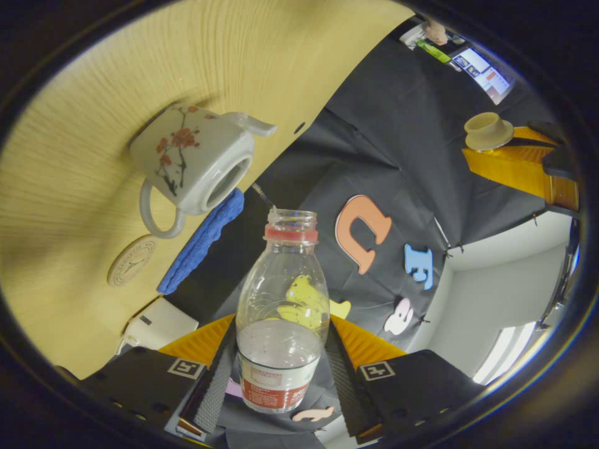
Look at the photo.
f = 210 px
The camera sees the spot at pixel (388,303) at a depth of 91.1 centimetres.
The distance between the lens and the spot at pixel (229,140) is 11.1 centimetres.
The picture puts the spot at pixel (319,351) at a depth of 9.9 centimetres.
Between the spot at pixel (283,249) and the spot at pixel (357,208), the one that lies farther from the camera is the spot at pixel (357,208).
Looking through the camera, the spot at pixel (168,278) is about 46.0 centimetres away.
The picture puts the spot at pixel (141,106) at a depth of 8.0 centimetres.
